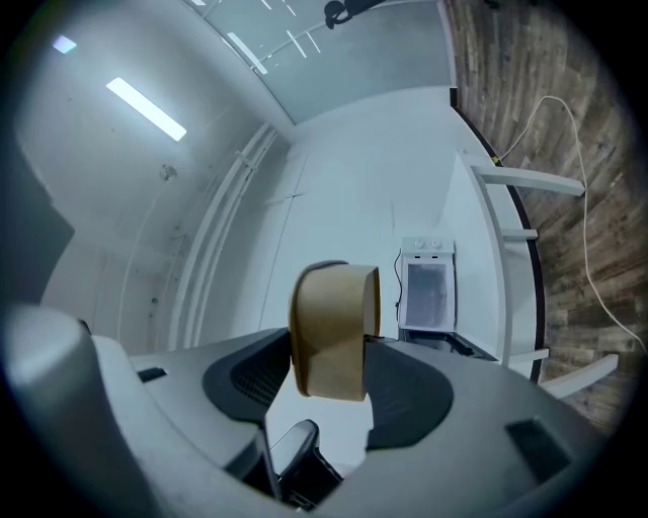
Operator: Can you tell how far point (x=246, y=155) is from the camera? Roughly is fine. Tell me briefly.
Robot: Seen from the camera, point (x=246, y=155) lies at a depth of 6 feet.
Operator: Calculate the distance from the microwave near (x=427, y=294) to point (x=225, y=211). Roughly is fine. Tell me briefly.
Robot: Measured point to point, the microwave near (x=427, y=294) and point (x=225, y=211) are 7 feet apart.
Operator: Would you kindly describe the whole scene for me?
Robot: A grey and black gripper holds a tan, cardboard-like object in the middle of a wide, fisheye view. Behind it are white walls, a small white appliance with knobs on a white surface, and a wood-look floor with a pale cable running across it. Bright light fixtures are visible overhead, and the room appears turned on its side.
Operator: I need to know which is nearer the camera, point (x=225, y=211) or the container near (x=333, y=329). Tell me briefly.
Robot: Of point (x=225, y=211) and the container near (x=333, y=329), the shallower in depth is the container near (x=333, y=329).
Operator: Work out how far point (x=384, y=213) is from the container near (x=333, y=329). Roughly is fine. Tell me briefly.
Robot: Between point (x=384, y=213) and the container near (x=333, y=329), the distance is 4 feet.
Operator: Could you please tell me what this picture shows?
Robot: It shows a fisheye view of a gripper holding a brown, cardboard-like object in a mostly white room.
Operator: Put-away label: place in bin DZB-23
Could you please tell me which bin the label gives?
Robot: Bin DZB-23
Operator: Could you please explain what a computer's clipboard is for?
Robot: It temporarily holds copied or cut content so that it can be pasted somewhere else.
